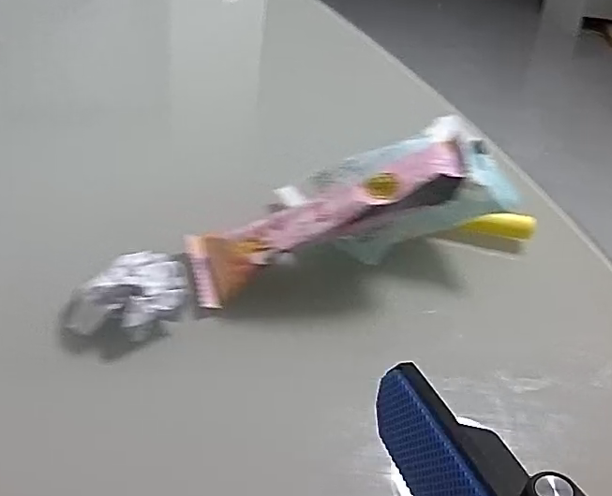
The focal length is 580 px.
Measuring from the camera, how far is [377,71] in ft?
1.514

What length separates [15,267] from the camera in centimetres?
24.5

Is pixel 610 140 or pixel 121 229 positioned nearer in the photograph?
pixel 121 229

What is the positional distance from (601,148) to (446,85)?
70.2 cm

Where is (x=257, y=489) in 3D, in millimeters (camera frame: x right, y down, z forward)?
(-14, 85, 191)

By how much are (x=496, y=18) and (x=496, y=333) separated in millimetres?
3319

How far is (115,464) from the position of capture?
0.613 ft

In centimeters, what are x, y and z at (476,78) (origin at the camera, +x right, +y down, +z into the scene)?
(77.3, -71.0, 236.5)

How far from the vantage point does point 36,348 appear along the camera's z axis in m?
0.215

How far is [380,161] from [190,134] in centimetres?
14.1

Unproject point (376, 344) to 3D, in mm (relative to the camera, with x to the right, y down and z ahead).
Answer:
(32, 42, 249)

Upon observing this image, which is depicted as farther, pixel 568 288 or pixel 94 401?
pixel 568 288

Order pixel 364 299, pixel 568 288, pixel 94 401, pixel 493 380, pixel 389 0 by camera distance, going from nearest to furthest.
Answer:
pixel 94 401 < pixel 493 380 < pixel 364 299 < pixel 568 288 < pixel 389 0

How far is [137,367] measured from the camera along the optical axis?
21.9 centimetres

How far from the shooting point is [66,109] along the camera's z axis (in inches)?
13.91

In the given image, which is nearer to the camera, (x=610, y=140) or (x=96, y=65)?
(x=96, y=65)

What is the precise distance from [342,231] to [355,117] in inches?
6.83

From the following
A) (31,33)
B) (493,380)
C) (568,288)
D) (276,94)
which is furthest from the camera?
(31,33)

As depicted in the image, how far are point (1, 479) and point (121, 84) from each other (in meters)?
0.299

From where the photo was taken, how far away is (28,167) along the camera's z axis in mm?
302

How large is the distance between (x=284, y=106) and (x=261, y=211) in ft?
0.388

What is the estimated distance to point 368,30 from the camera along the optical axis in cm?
260.3

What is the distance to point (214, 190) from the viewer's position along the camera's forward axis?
1.021 feet
